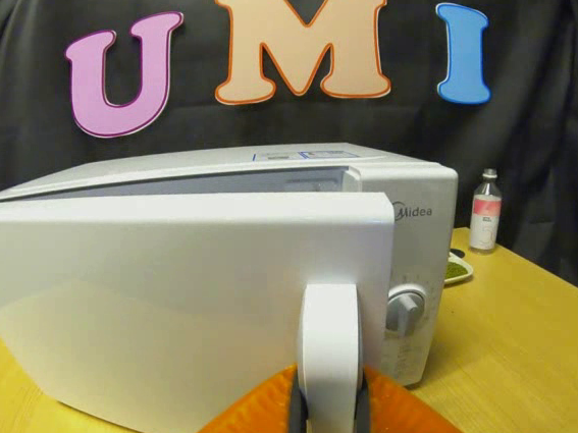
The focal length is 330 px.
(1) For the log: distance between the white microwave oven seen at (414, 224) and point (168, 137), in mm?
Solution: Roughly 552 millimeters in a straight line.
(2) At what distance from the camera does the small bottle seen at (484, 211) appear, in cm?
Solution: 51.8 centimeters, roughly.
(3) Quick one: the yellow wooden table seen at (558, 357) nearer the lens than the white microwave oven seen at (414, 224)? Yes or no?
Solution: no
